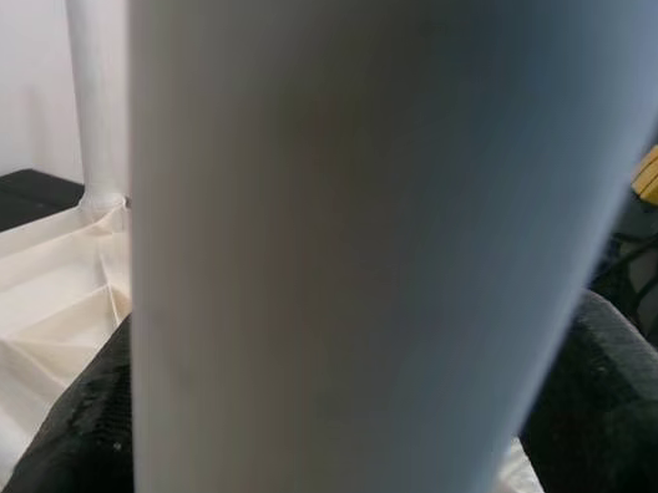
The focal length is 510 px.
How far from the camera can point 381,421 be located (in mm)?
64

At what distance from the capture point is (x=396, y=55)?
0.179 ft

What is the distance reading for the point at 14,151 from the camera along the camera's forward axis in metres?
0.740

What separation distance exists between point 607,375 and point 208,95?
0.063m

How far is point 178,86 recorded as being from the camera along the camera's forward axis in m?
0.072

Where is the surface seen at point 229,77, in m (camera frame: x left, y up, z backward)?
(0.013, 0.021, -0.063)

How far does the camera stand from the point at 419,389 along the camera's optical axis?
0.062 m

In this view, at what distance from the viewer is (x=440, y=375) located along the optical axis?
62 mm

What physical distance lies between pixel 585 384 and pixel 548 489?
0.062 ft

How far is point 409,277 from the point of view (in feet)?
0.181

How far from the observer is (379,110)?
4.8 centimetres

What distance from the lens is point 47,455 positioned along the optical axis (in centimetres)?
6.2

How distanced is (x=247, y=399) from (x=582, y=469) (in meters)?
0.044

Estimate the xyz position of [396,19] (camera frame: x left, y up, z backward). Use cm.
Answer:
(-0.7, 2.5, -5.4)

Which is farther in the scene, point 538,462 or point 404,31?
point 538,462

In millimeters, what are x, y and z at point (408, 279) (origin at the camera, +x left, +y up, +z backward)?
(-8, -4, -55)

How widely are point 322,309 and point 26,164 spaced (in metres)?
0.863

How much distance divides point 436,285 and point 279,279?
1.7 cm

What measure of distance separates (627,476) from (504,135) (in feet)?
0.141

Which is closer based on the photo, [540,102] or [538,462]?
[540,102]
